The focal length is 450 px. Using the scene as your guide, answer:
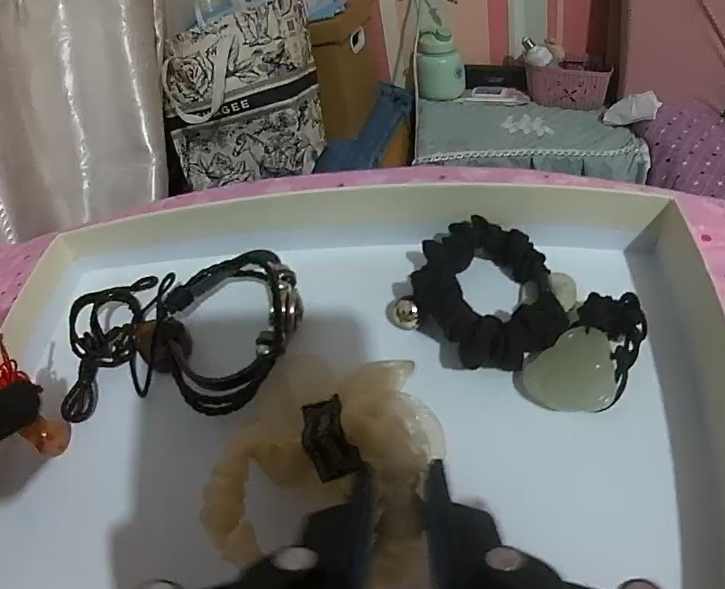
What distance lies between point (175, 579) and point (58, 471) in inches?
3.43

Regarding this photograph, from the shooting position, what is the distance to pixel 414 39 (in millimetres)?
950

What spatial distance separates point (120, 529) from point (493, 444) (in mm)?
149

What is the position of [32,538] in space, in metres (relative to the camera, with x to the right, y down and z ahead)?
(-0.158, 0.104, 0.144)

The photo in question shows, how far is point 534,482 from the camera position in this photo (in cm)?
13.0

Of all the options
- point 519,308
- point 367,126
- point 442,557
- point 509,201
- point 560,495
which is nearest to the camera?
point 442,557

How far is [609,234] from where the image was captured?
180mm

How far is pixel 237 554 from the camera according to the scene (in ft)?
0.36

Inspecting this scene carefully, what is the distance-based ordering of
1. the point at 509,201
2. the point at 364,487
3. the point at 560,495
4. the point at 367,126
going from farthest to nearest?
1. the point at 367,126
2. the point at 509,201
3. the point at 560,495
4. the point at 364,487

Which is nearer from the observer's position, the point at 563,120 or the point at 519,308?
the point at 519,308

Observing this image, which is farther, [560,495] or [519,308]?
[519,308]

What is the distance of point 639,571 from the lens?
10.2 cm

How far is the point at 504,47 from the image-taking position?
3.040 feet

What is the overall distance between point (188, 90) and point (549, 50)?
76.6 centimetres

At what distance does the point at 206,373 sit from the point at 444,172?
155mm

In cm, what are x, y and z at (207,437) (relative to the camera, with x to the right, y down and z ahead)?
(-6.2, 5.4, 16.3)

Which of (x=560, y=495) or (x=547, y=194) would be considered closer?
(x=560, y=495)

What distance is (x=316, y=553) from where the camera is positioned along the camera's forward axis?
7.4cm

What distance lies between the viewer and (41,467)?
168mm

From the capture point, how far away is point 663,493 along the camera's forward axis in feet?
0.38

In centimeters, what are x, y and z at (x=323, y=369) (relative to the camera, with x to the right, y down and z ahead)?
(-1.4, 2.6, 15.7)

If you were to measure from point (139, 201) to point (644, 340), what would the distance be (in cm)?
61.7
